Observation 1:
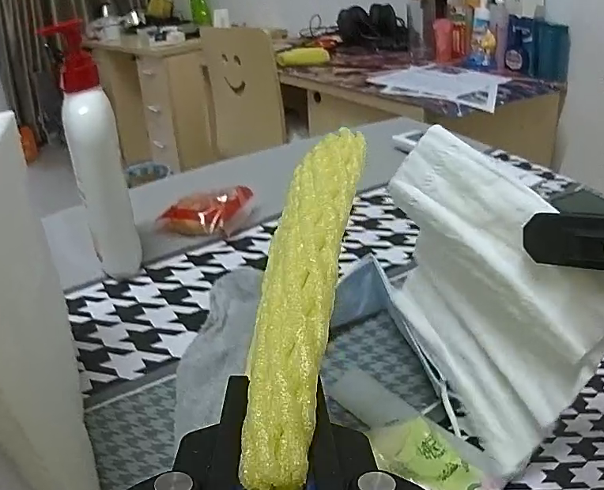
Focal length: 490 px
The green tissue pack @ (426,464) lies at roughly 18.9 cm from the camera.
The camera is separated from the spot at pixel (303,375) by 9.6 cm.
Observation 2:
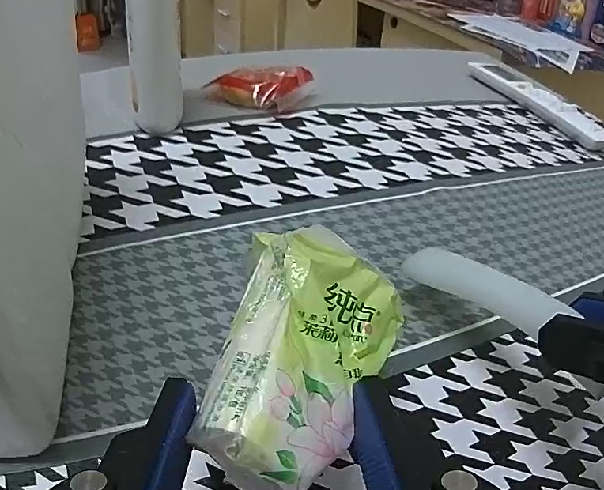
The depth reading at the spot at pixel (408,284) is 24.1 cm.
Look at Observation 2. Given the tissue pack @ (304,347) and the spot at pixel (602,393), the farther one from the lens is the spot at pixel (602,393).
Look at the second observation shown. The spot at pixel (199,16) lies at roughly 239.1 cm from the camera.
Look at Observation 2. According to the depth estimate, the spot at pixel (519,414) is 18.5 cm from the camera.
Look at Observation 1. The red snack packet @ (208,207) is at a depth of 42.3 cm.
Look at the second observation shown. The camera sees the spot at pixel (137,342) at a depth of 19.7 cm.
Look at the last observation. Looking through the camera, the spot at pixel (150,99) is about 32.4 cm away.
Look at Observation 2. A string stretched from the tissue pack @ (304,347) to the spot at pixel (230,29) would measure 199.0 cm.
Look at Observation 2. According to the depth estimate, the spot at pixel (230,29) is 186.4 cm from the camera.
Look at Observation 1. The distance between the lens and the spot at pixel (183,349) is 30.5 cm.
